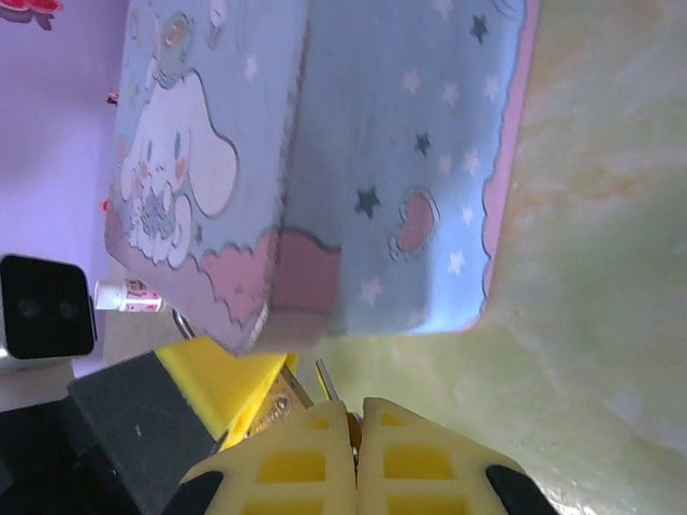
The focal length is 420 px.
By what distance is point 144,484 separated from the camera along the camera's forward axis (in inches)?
4.95

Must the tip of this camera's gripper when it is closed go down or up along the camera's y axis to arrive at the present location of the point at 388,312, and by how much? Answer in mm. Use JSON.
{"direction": "up", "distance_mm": 24}

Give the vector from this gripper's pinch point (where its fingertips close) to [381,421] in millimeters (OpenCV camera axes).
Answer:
(5, -5, -13)

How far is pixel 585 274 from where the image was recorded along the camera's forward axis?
10.3cm

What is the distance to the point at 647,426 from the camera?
91mm

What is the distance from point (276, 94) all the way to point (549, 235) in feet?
0.257

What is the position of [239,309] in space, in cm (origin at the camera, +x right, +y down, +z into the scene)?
(-2.1, 1.0, 8.2)

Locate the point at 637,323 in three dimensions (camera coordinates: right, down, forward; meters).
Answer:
(0.066, 0.015, 0.094)

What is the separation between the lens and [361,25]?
80mm

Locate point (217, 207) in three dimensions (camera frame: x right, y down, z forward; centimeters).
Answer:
(-3.0, -1.2, 9.6)

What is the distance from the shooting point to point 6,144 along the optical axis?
1.900 feet

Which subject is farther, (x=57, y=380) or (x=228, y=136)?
(x=57, y=380)

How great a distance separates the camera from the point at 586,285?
0.102 metres

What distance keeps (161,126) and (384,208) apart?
0.091 m

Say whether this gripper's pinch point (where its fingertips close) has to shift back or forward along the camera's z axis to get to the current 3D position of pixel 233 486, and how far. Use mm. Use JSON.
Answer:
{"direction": "back", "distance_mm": 33}

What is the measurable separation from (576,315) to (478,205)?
0.037 metres

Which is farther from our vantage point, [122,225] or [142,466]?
[122,225]

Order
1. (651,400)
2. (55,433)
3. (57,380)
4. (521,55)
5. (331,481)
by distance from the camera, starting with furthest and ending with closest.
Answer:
(57,380) → (55,433) → (521,55) → (651,400) → (331,481)

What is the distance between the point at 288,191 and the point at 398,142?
0.030 metres

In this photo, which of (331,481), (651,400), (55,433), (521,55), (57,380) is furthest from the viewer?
(57,380)

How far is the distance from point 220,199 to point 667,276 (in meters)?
0.100

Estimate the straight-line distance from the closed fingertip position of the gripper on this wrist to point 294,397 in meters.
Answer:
0.060

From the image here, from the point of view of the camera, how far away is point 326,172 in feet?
0.262

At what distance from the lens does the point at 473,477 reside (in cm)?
6.1

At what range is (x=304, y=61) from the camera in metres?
0.074

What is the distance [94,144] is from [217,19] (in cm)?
66.0
